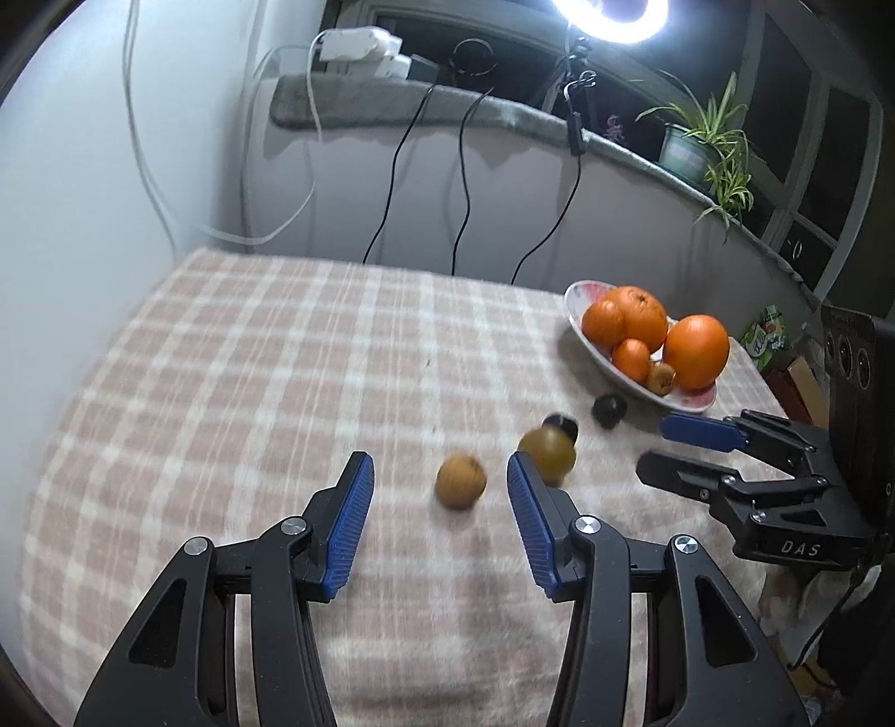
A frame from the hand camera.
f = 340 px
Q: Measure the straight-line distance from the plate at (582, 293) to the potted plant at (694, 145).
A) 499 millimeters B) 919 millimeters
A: A
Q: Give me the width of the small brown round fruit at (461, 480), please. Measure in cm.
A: 2.4 centimeters.
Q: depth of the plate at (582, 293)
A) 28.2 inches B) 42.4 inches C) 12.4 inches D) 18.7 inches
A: C
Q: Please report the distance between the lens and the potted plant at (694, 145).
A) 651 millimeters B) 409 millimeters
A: B
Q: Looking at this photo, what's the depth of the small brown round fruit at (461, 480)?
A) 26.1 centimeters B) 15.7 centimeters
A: B
